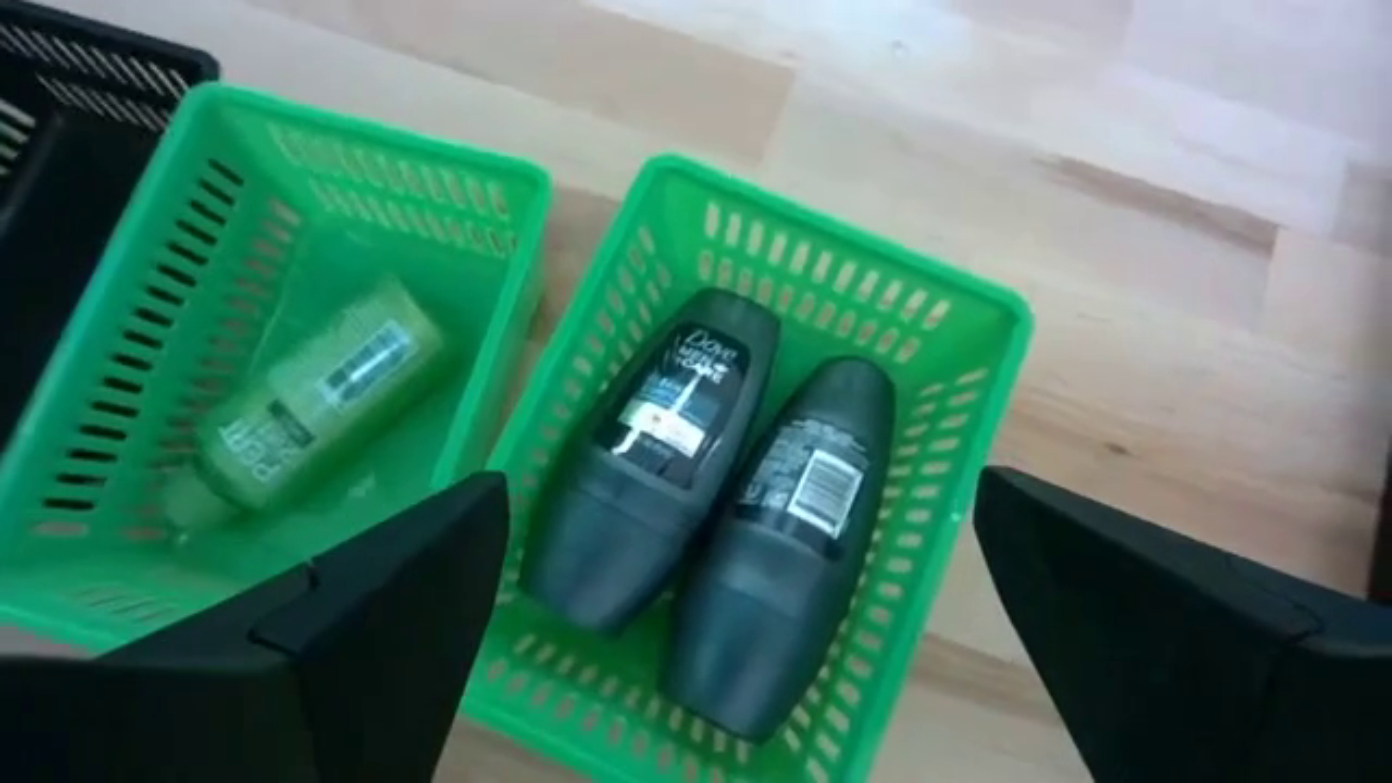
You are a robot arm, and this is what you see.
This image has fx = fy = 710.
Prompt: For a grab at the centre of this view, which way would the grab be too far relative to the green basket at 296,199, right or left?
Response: Right

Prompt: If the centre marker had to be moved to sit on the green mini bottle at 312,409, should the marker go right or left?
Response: Left

